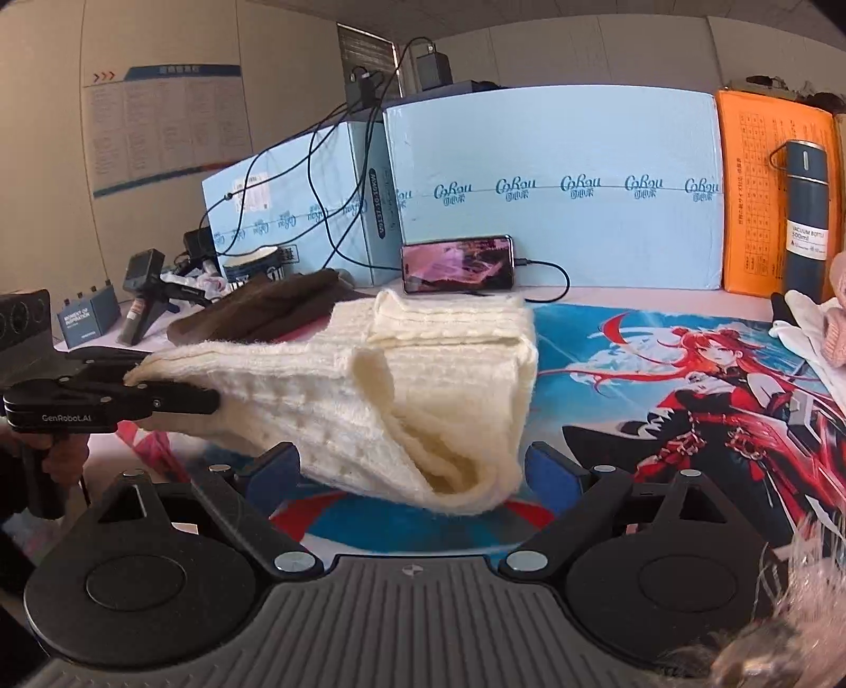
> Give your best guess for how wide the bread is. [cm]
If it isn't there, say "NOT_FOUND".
NOT_FOUND
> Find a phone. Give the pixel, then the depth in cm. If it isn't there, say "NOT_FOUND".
x=458, y=265, 54.1 centimetres
